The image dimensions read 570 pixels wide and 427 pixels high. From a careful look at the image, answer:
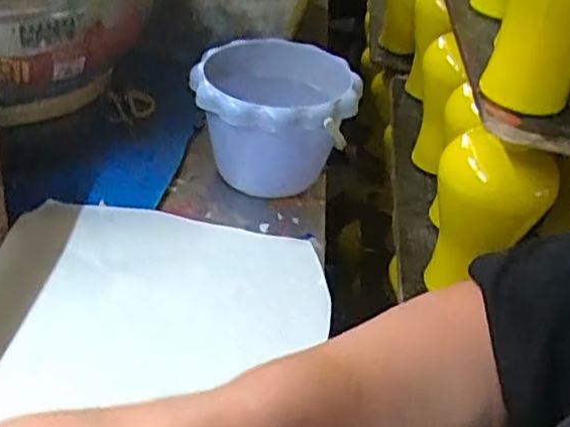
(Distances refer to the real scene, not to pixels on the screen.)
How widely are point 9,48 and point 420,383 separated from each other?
1.297 feet

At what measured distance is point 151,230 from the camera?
1.928 ft

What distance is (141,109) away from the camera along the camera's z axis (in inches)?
29.77

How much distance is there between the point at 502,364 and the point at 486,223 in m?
0.239

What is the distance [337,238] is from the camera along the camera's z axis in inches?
51.31

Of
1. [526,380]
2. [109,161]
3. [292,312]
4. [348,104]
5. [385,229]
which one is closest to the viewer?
[526,380]

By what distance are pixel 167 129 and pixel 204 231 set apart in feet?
0.609

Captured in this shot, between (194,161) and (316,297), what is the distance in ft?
0.834

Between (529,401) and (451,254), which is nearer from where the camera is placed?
(529,401)

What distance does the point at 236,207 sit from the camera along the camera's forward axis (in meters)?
0.654

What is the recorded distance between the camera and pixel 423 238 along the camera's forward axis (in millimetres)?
783

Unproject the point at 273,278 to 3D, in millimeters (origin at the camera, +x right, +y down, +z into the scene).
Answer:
(-10, 57, 574)

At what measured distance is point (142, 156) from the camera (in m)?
0.692

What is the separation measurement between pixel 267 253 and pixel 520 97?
0.288 m

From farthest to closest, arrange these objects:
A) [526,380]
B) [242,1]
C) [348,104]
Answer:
[242,1] → [348,104] → [526,380]

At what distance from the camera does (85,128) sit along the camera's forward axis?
25.97 inches

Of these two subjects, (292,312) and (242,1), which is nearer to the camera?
(292,312)

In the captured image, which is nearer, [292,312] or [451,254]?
[292,312]

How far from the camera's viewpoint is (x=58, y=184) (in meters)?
0.659

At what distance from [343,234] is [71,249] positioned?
0.790 m

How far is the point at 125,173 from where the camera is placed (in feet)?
2.186

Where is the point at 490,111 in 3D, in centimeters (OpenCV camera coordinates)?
(15.6, -7.8, 50.4)

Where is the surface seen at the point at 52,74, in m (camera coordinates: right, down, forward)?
(-0.191, -0.115, 0.540)
